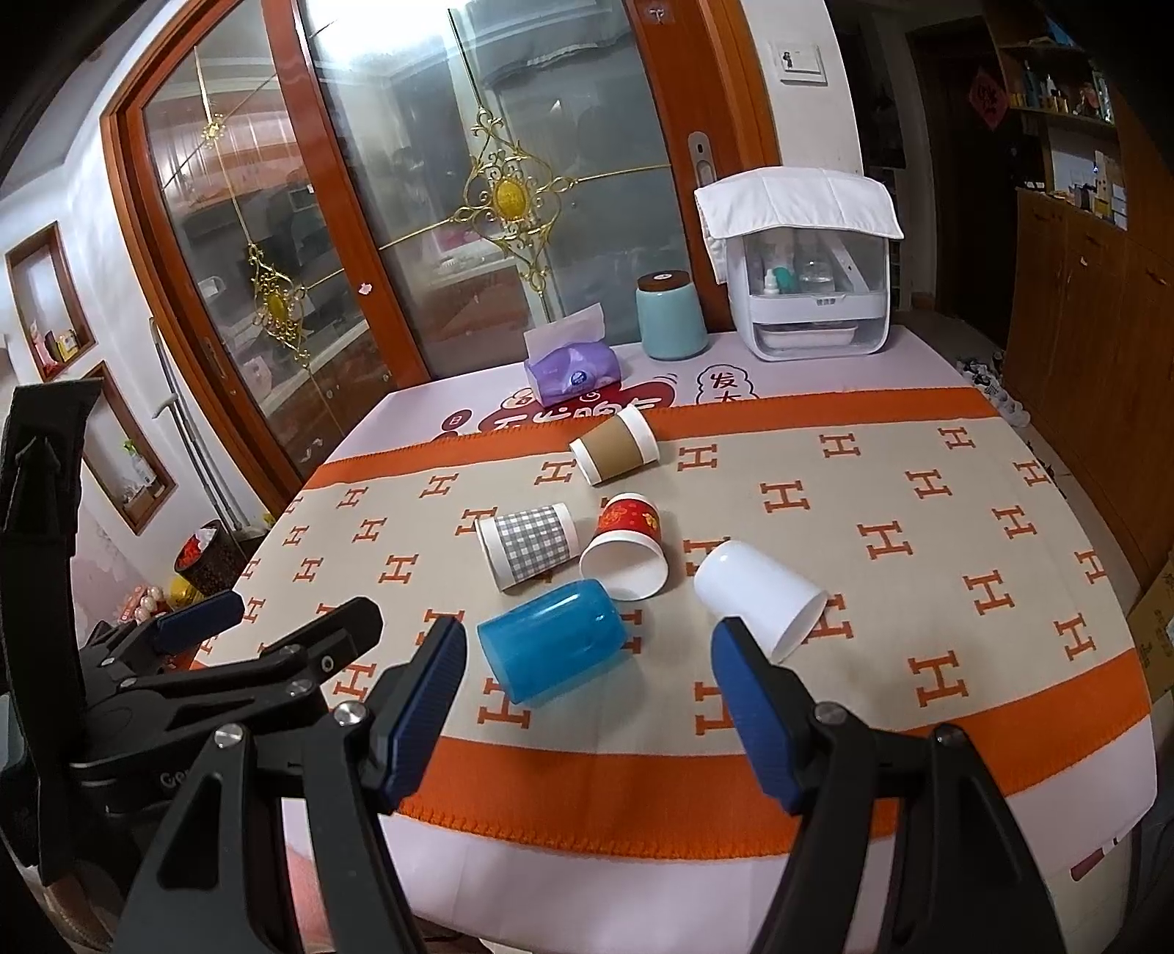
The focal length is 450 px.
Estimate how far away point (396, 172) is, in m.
0.632
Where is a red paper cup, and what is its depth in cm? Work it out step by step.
Position in the image: (625, 558)
Edges: (595, 533), (667, 565)
Span in the image = √((667 − 595)² + (565 − 533)²) = 79 px
True span ≈ 6.4 cm
Depth = focal length × true span ÷ span in the image = 450 × 6.4 ÷ 79 = 36.5 cm
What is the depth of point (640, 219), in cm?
68.5
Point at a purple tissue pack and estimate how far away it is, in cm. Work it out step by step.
Position in the image: (569, 362)
Edges: (526, 372), (604, 344)
Span in the image = √((604 − 526)² + (372 − 344)²) = 83 px
True span ≈ 13.0 cm
Depth = focal length × true span ÷ span in the image = 450 × 13.0 ÷ 83 = 70.5 cm
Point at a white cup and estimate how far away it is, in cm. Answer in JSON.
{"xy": [735, 581], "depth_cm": 31.2}
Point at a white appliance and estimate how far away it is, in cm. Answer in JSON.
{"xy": [797, 240], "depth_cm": 51.7}
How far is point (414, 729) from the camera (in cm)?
7.7
